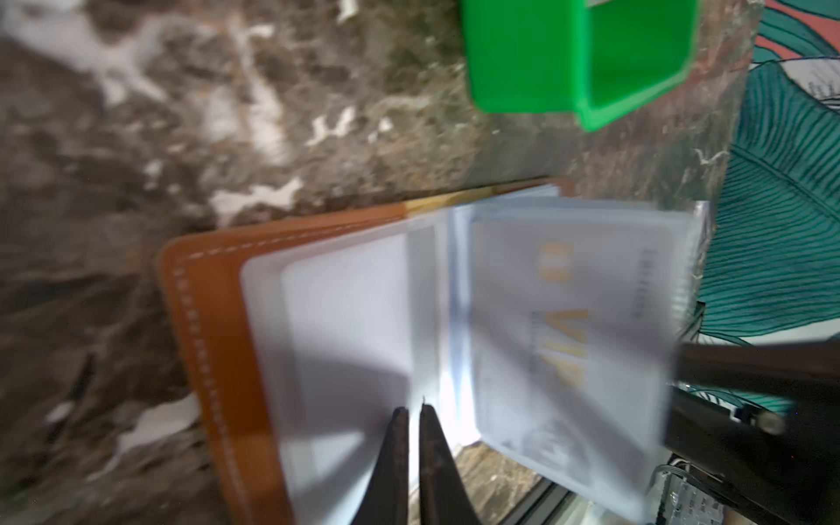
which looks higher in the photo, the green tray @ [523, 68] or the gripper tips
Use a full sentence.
In the photo, the green tray @ [523, 68] appears higher than the gripper tips.
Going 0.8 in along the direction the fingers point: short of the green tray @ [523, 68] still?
Yes.
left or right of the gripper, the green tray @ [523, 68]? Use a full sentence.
Relative to my fingers, the green tray @ [523, 68] is on my right.
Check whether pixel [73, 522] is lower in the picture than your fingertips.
Yes.
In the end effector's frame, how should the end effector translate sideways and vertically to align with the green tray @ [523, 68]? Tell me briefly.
It's 1.2 in right and 3.7 in up.
